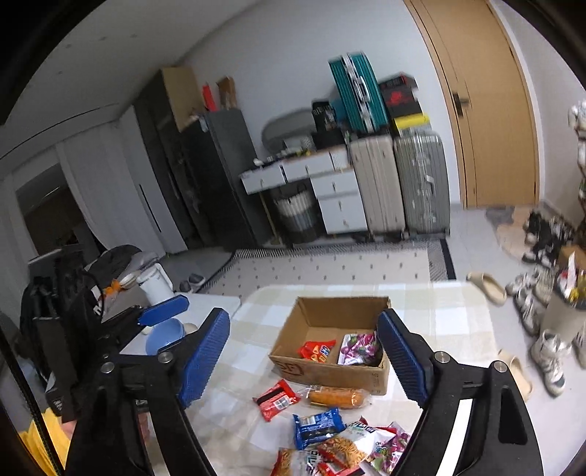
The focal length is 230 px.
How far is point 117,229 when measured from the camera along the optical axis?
2.636 m

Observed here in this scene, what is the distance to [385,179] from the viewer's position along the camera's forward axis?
4.938 feet

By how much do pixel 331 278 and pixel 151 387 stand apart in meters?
1.551

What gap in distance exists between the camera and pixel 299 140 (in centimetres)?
194.0

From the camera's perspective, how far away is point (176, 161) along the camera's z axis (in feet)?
7.479

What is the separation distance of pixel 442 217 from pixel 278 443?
1.698 meters

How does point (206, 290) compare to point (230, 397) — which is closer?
point (230, 397)

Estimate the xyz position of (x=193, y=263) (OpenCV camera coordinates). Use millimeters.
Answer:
(-1435, 128, 2682)

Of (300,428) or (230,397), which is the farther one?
(230,397)

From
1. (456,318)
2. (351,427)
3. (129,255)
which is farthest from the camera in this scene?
(129,255)

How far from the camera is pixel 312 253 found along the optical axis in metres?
2.009

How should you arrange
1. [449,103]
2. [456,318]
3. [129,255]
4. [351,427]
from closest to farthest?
1. [351,427]
2. [456,318]
3. [449,103]
4. [129,255]

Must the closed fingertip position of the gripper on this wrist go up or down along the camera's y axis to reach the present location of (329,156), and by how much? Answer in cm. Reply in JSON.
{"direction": "up", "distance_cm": 77.6}

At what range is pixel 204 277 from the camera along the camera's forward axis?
7.278 ft

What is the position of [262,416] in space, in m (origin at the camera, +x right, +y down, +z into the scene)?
(-0.084, 0.334, 0.369)

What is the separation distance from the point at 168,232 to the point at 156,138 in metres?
1.457

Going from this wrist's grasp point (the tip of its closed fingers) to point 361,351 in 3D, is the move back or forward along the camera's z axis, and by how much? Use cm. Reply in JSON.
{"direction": "forward", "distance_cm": 27.3}

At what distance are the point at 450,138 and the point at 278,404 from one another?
7.174 feet

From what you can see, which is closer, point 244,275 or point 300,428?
point 300,428

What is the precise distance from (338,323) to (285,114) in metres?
2.152

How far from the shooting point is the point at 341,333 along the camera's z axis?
0.501 m

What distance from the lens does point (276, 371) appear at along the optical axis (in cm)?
46.8

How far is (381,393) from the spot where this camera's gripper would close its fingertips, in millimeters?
333

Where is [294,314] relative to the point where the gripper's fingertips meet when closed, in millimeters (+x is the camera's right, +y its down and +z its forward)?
(-21, 97, 355)

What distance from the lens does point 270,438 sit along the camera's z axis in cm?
31.9

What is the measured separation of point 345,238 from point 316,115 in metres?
1.122

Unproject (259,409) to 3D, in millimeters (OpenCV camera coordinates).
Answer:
(-94, 328, 386)
